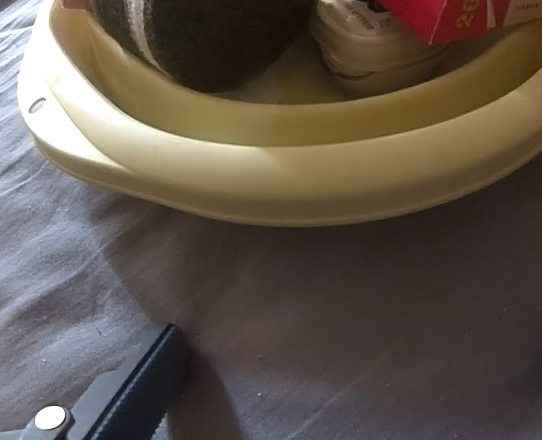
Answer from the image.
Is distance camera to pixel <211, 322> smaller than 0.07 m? no
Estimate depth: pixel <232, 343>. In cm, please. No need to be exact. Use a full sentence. Pixel <232, 343> lies at roughly 11 cm from the camera.
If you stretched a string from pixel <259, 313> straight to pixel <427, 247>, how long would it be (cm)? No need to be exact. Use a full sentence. Pixel <427, 247> lies at a distance from pixel <259, 313> of about 5 cm.
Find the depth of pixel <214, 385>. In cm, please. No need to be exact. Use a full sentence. Measured from the camera, pixel <214, 385> is 11 cm away.
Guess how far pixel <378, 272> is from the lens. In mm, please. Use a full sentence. Along the camera's viewing axis, pixel <378, 272> is 117 mm out.
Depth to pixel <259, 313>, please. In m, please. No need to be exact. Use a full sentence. The camera is separated from pixel <259, 313> by 0.12 m.
